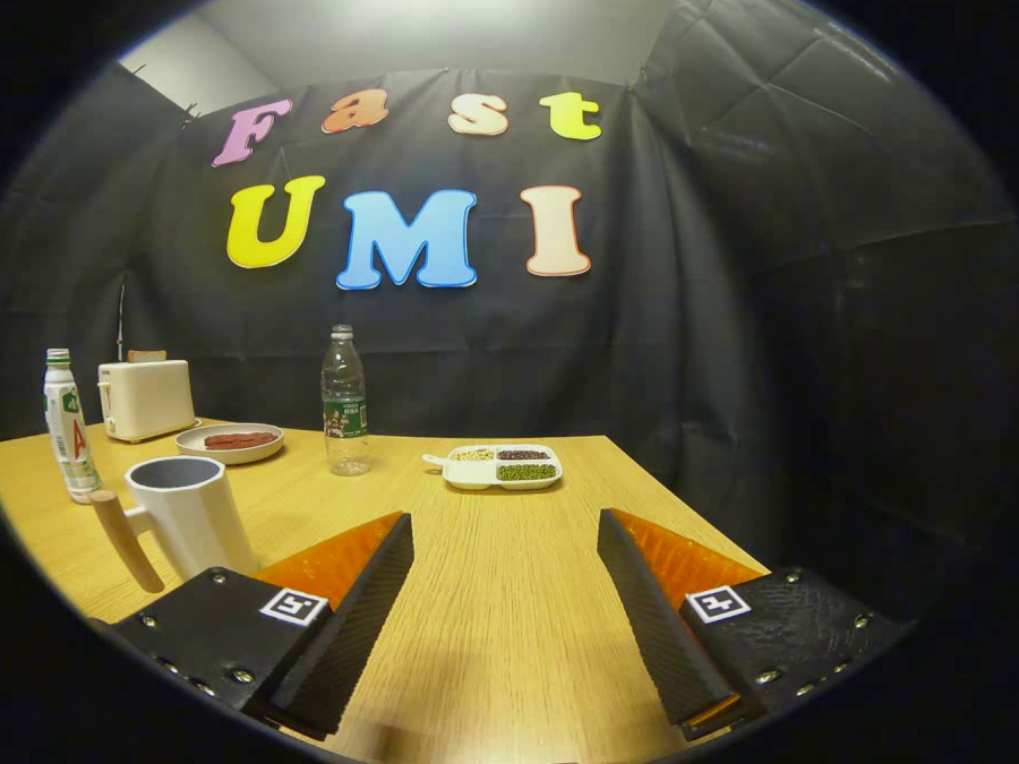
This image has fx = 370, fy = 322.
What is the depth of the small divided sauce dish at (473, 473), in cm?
46.2
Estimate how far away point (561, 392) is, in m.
0.865
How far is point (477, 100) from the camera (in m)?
0.838
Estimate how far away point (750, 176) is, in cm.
56.4
